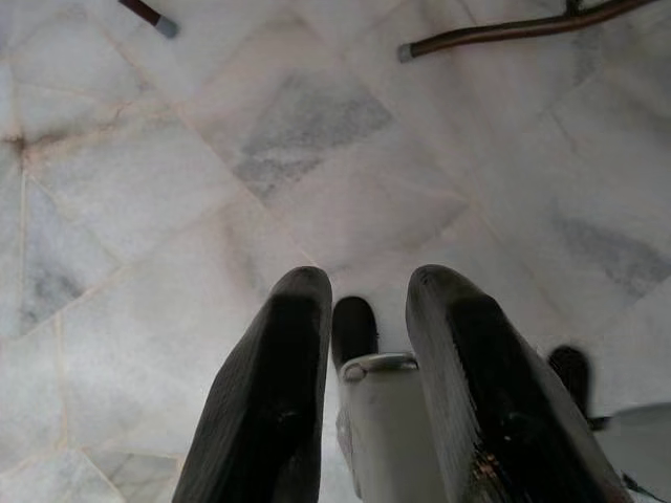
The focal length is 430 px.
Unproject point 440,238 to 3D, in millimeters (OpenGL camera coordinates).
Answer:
(158, 21, -652)

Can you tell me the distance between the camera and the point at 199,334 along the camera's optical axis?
648 mm

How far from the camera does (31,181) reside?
664mm

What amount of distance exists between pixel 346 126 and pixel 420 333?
2.003 ft

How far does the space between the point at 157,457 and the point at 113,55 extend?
2.072 feet

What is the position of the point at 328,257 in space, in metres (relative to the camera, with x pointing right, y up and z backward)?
(-0.014, -0.008, -0.652)

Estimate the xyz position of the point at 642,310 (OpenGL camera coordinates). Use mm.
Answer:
(468, -90, -647)

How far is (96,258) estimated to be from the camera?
65.6 centimetres

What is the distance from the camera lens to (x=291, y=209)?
0.66 metres

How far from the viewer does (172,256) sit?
0.66 metres

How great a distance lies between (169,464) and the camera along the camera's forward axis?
63.6 cm

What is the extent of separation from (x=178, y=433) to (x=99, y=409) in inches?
5.00

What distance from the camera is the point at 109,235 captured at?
2.159 feet

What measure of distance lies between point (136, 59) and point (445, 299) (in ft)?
2.47

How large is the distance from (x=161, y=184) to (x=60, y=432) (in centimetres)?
40.5

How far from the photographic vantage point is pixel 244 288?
2.136ft

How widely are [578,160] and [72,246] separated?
803mm

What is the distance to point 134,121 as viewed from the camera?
26.25 inches
